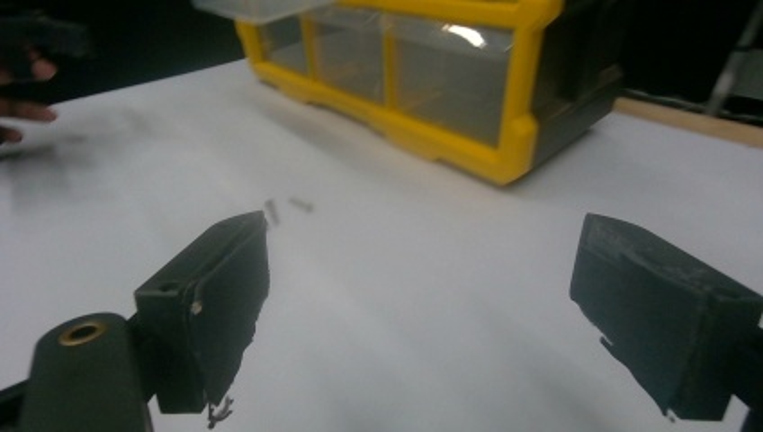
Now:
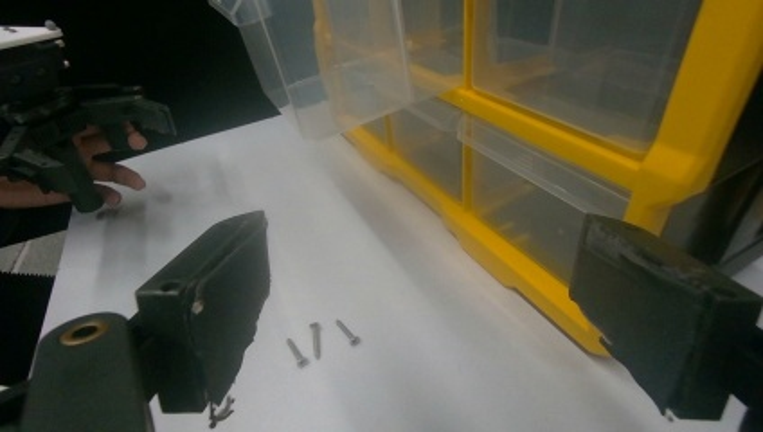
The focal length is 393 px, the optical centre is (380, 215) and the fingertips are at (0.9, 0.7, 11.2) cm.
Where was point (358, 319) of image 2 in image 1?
[308, 196]
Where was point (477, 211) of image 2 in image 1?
[401, 108]
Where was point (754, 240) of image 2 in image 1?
[595, 94]
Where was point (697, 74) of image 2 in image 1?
out of view
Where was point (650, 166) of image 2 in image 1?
[523, 2]
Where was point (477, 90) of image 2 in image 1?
out of view
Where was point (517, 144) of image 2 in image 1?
[431, 23]
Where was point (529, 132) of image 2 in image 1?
[439, 8]
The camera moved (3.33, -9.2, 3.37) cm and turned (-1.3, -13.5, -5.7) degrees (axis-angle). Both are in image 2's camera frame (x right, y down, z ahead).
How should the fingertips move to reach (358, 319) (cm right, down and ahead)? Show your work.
Same point in image 1: (308, 196)
Lens distortion: small
Without the rotation = (308, 196) rotated by (1.3, 13.5, 5.7) degrees = (404, 185)
Disparity in y = 185 - 319 = -134 px
Pixels from centre = 185 - 215 = -30 px
Depth = (focal length * move down - pixels from centre * move ahead) / disparity = (393 * (-9.2) - (-30) * 3.37) / (-134) = (-3615.6 - (-101.1)) / (-134) = -3514.5 / (-134) = 26.2 cm
Right of the camera = (x - centre x) * depth / focal length = (358 - 380) * 26.2 / 393 = -1.5 cm
Down from the camera = (y - centre y) * depth / focal length = (319 - 215) * 26.2 / 393 = 6.9 cm
Offset = (right, down, depth) - fingertips = (-1.5, 6.9, 26.2) - (0.9, 0.7, 11.2) = (-2.4, 6.2, 15.0) cm
Between the fingers? no
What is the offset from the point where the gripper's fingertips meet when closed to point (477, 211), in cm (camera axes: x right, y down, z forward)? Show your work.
Same point in image 1: (401, 108)
Lens distortion: small
Without the rotation = (401, 108) rotated by (1.3, 13.5, 5.7) degrees = (509, 101)
Disparity in y = 101 - 211 = -110 px
Pixels from centre = 101 - 215 = -114 px
Depth = (focal length * move down - pixels from centre * move ahead) / disparity = (393 * (-9.2) - (-114) * 3.37) / (-110) = (-3615.6 - (-384.18)) / (-110) = -3231.42 / (-110) = 29.4 cm
Right of the camera = (x - centre x) * depth / focal length = (477 - 380) * 29.4 / 393 = 7.3 cm
Down from the camera = (y - centre y) * depth / focal length = (211 - 215) * 29.4 / 393 = -0.3 cm
Offset = (right, down, depth) - fingertips = (7.3, -0.3, 29.4) - (0.9, 0.7, 11.2) = (6.4, -1.0, 18.2) cm
Between the fingers? no
